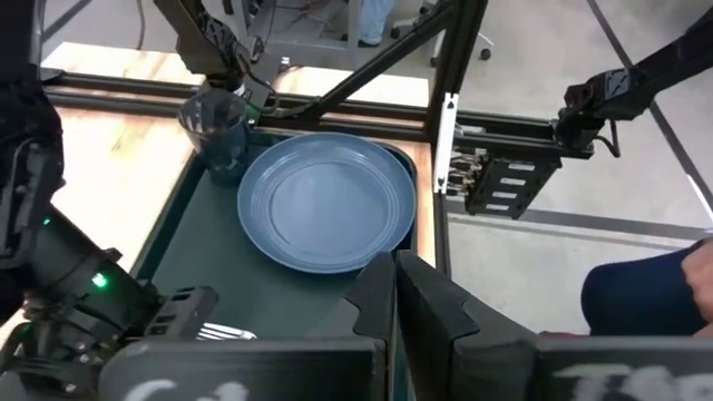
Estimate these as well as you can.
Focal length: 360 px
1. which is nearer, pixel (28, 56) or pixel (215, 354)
Pixel (215, 354)
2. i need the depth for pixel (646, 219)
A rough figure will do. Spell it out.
One hundred sixty-five centimetres
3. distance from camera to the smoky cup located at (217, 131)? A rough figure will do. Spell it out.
Forty-eight centimetres
